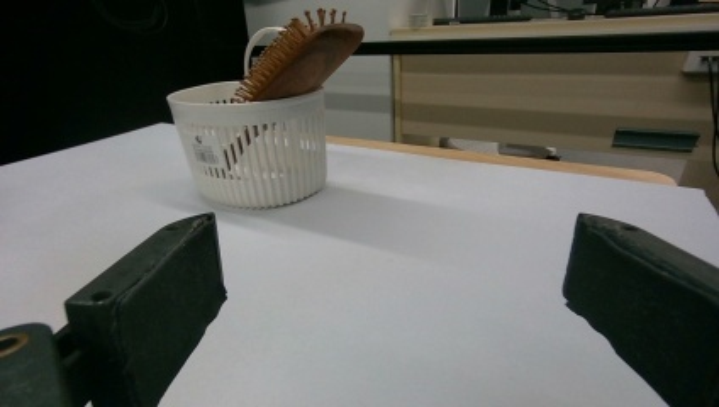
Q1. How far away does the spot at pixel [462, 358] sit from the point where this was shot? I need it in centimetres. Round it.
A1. 18 centimetres.

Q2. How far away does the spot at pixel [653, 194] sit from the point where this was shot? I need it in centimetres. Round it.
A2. 33 centimetres.

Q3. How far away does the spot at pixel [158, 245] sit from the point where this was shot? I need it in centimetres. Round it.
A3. 8 centimetres.

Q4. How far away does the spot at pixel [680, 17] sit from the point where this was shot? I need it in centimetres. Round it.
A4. 102 centimetres.

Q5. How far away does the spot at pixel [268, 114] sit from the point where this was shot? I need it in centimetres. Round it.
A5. 31 centimetres.

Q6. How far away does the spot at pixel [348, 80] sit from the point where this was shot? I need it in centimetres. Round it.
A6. 158 centimetres.

